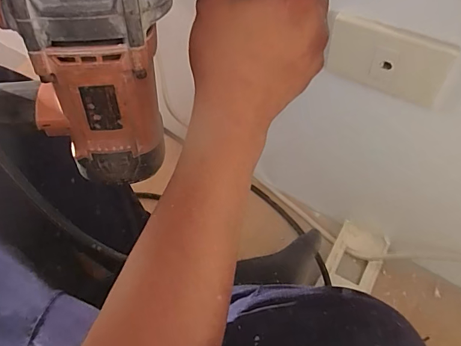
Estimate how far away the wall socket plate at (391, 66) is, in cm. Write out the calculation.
Edge pixels: (328, 41), (450, 78)
Physical size ≈ 13.1 cm
Size in pixels = √((450 - 328)² + (78 - 41)²) = 127 px
Focal length ≈ 400 px
Depth = focal length · physical size / size in pixels = 400 · 13.1 / 127 = 41.3 cm
